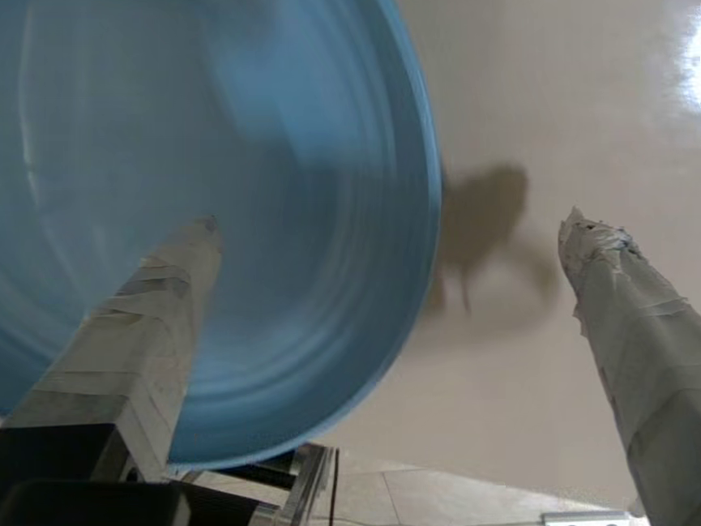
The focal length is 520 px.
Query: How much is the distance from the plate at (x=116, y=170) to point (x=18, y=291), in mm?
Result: Roughly 68 mm in a straight line.
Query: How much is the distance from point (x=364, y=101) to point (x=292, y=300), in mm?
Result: Roughly 68 mm in a straight line.
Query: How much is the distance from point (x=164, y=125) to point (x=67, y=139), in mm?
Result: Roughly 36 mm in a straight line.
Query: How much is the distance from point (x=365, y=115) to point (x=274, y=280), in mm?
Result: Roughly 62 mm in a straight line.
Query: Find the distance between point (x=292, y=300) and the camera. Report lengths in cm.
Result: Around 16.9 cm.
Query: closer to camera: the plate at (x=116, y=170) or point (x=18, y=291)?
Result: Pretty sure it's the plate at (x=116, y=170).
